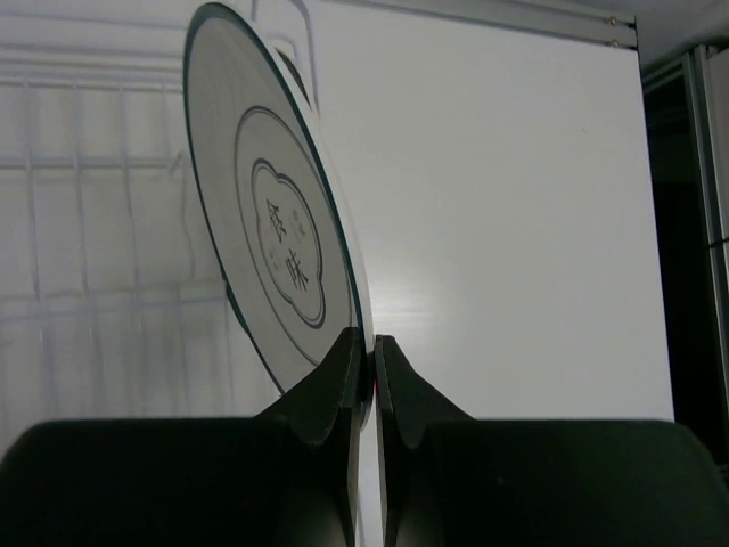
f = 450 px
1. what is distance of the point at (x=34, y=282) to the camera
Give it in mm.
Estimated at 321 millimetres.
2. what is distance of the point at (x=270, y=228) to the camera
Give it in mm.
Estimated at 207 millimetres.
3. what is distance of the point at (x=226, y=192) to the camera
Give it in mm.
Estimated at 242 millimetres.
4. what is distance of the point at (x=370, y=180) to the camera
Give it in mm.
Estimated at 410 millimetres.
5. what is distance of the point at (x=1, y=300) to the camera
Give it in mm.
Estimated at 314 millimetres.
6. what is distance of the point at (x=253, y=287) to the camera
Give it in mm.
Estimated at 255 millimetres.
